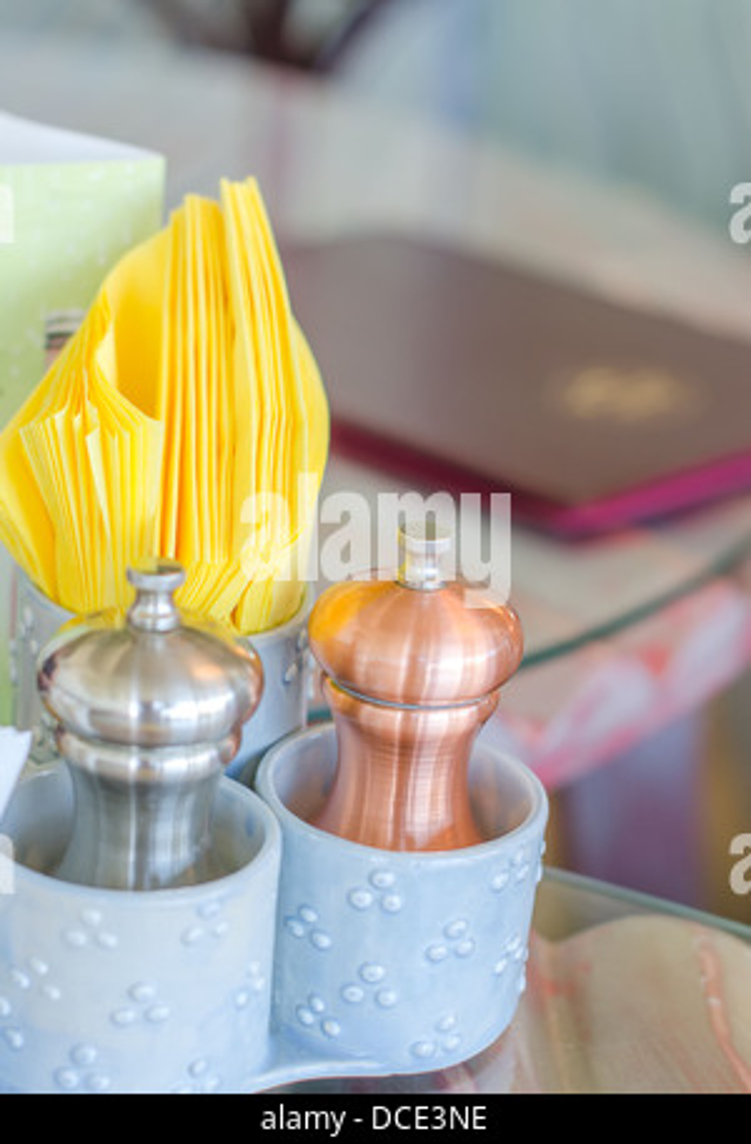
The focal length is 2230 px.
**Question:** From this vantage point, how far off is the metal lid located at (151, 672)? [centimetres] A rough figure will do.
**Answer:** Approximately 54 centimetres.

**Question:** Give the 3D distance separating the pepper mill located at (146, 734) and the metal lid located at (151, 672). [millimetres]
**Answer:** roughly 15 millimetres

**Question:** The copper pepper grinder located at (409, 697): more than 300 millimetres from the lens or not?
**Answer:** yes

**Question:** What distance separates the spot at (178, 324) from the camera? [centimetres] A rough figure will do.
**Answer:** Its depth is about 62 centimetres.

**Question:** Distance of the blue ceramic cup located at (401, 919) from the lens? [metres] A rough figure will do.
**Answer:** Maybe 0.58 metres.

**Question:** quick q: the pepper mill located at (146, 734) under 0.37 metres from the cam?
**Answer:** no

